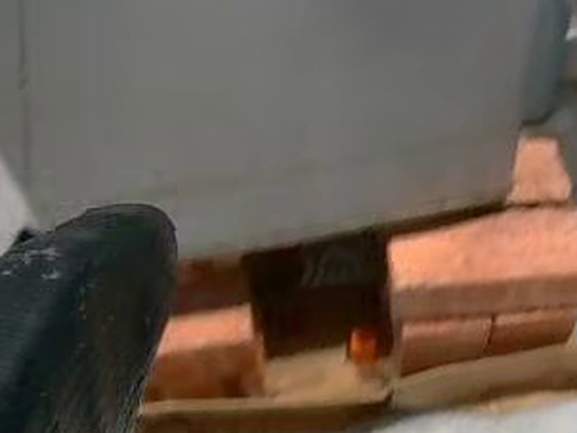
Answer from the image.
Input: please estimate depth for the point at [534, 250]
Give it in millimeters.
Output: 746 millimeters
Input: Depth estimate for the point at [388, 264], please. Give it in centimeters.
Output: 77.5 centimeters
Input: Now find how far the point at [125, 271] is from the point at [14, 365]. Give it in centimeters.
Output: 2.1 centimeters
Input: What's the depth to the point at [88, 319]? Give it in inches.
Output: 3.0 inches
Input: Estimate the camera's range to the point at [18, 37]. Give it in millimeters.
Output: 546 millimeters
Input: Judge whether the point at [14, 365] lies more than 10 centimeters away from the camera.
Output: no
